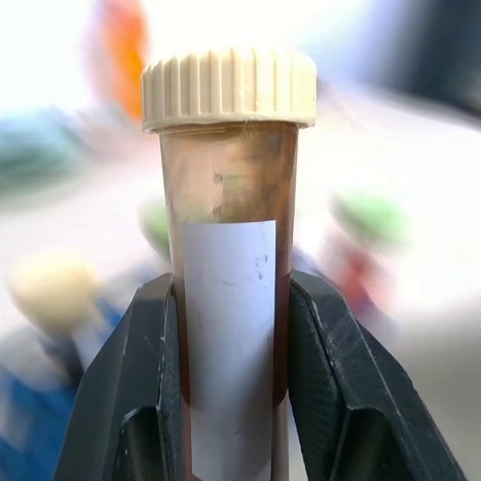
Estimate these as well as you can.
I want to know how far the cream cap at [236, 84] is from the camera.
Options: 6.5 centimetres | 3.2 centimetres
6.5 centimetres
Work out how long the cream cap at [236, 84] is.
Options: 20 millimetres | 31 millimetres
31 millimetres
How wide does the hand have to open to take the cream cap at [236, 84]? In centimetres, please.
1.1 centimetres
